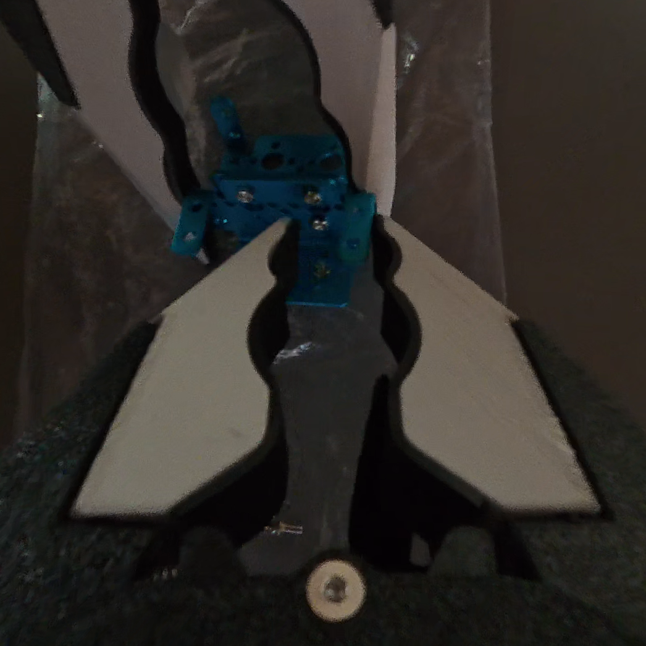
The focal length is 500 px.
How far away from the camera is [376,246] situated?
4.98 inches

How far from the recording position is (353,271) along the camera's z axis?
0.169m

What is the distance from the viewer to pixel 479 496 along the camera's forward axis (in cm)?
6.6

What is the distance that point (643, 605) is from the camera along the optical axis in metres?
0.056

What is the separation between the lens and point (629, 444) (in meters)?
0.071

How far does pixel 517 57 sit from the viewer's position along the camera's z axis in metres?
0.171

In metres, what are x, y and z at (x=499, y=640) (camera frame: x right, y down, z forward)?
(0.017, 0.030, 0.051)

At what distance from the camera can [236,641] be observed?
0.170ft

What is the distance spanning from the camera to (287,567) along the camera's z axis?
0.175 m

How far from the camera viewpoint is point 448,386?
0.081 metres
